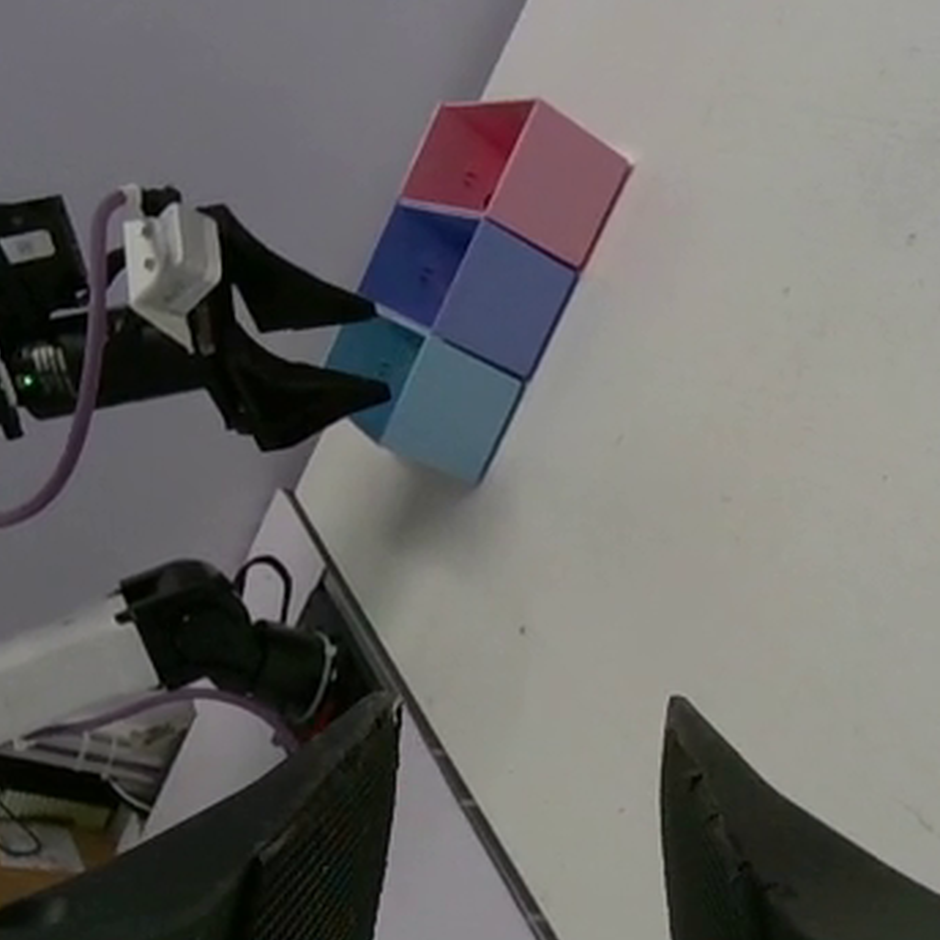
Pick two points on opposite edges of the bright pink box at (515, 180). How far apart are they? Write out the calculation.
Real size: about 7.1 cm
Opposite edges: (499, 223), (545, 106)
Size in the image = sqrt((545 - 499)^2 + (223 - 106)^2) = 126 px
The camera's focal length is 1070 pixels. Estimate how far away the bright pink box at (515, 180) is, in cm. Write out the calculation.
Distance from the camera = focal length * real size / size in the image = 1070 * 7.1 / 126 = 60.3 cm
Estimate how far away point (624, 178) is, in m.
0.653
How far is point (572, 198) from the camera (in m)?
0.642
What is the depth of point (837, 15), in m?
0.533
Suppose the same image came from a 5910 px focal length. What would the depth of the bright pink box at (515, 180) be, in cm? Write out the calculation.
Distance from the camera = focal length * real size / size in the image = 5910 * 7.1 / 126 = 333.0 cm
